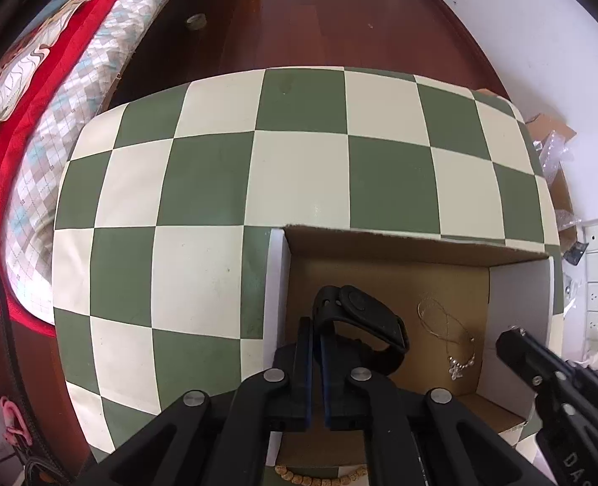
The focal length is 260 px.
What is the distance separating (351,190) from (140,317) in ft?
0.629

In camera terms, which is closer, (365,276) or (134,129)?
(365,276)

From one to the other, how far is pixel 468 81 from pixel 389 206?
1075mm

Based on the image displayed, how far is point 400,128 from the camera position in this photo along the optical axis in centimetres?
19.6

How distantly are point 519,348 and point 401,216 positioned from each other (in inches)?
4.97

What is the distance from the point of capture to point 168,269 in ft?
0.578

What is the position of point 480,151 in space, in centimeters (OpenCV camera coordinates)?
(17.5, -9.3, 19.5)

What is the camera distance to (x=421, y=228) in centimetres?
18.2

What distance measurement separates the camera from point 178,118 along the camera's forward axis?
19.7cm

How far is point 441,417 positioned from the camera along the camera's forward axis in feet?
0.171

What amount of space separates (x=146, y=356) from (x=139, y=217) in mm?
113

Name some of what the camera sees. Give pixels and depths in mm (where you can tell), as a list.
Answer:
- black watch band [366, 312]
- wooden bead bracelet [324, 482]
- open cardboard box [416, 240]: 116 mm

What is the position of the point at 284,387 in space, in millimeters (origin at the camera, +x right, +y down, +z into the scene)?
(-5, 46, 73)

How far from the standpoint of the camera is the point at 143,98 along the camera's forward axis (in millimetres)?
204

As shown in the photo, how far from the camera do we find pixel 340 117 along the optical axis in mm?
196

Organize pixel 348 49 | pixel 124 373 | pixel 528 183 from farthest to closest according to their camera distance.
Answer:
pixel 348 49 → pixel 528 183 → pixel 124 373

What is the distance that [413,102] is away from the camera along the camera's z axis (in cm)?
20.1

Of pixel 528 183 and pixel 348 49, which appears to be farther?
pixel 348 49
